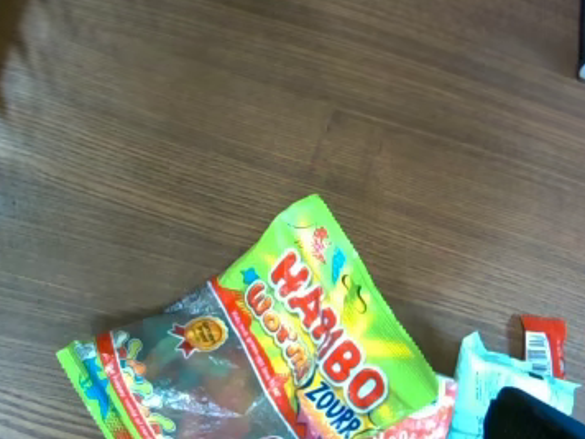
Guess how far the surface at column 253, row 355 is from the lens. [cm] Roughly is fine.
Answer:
29 cm
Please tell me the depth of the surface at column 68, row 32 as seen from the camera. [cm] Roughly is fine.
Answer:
31 cm
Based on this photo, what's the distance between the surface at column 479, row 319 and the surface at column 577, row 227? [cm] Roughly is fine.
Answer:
10 cm
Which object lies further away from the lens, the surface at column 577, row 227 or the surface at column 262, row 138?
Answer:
the surface at column 577, row 227
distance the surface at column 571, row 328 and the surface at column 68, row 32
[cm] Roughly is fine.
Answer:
38 cm
